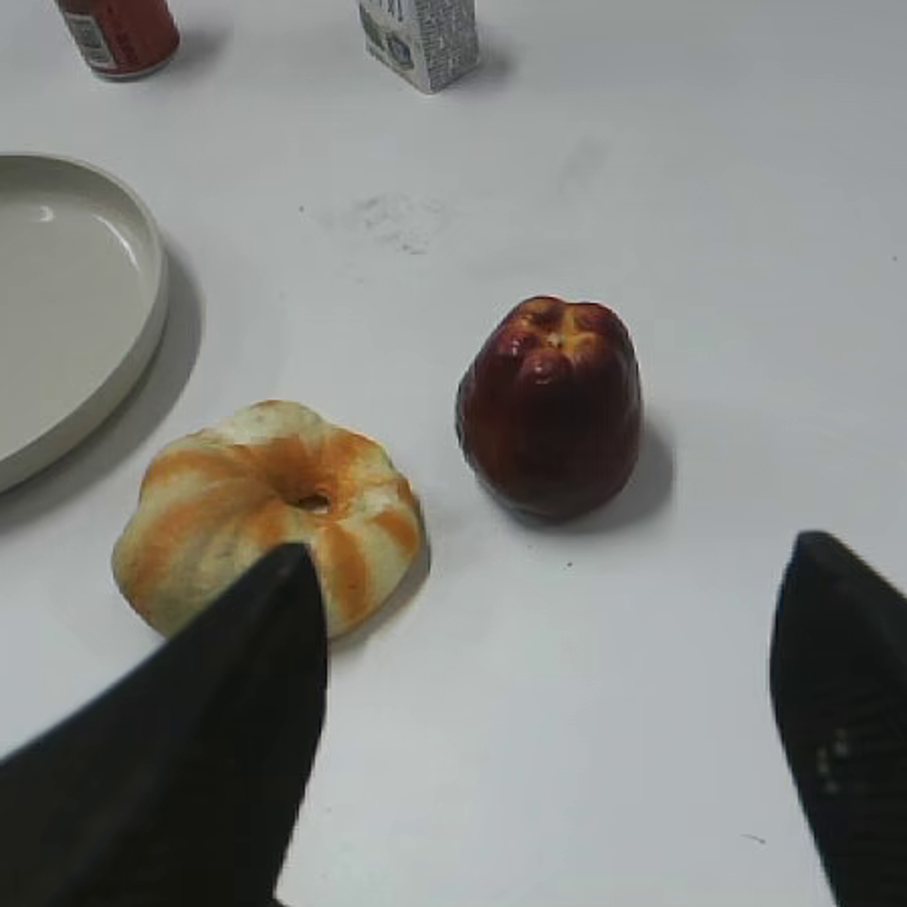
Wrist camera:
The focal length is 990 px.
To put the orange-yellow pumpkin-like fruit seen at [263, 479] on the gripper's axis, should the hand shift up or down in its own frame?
It's down in the gripper's frame.
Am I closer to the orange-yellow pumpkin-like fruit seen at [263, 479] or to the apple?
It's the apple.
